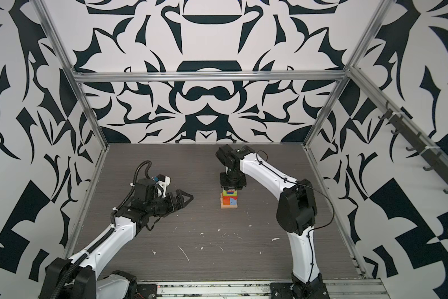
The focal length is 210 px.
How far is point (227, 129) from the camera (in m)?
1.202
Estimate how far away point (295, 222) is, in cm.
55.5
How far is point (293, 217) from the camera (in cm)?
55.2
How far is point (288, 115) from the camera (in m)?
1.146
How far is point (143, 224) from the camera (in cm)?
63.4
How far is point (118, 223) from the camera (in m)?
0.563
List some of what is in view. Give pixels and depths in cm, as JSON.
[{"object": "green flat wood block", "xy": [225, 193], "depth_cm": 94.1}, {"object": "red arch wood block", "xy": [226, 200], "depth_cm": 97.1}]
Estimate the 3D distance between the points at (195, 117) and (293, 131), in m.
0.562
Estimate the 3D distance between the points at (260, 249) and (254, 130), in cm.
65.4
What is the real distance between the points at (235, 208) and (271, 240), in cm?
19.8
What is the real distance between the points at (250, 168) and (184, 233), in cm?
43.4
